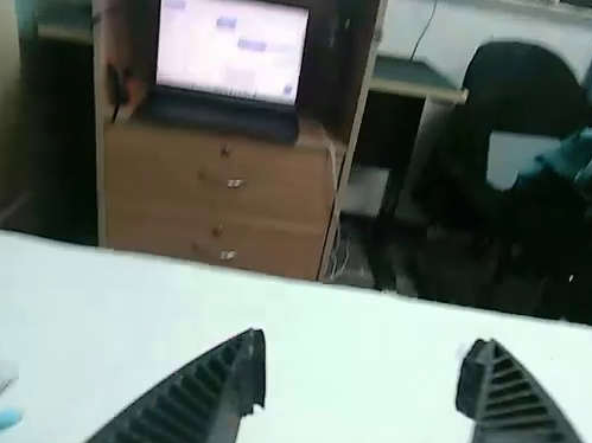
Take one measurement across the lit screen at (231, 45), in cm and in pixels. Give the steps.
Physical span: about 32.5 cm
Edges: (159, 34), (301, 57)
Span in the image = sqrt((301 - 159)^2 + (57 - 34)^2) = 144 px
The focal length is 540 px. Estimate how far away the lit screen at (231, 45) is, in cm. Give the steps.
Depth = focal length * physical span / span in the image = 540 * 32.5 / 144 = 121.9 cm
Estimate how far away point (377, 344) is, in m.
0.357
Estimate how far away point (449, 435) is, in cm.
29.4
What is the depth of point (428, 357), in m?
0.350
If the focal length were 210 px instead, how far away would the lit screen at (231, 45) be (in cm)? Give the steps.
Depth = focal length * physical span / span in the image = 210 * 32.5 / 144 = 47.4 cm
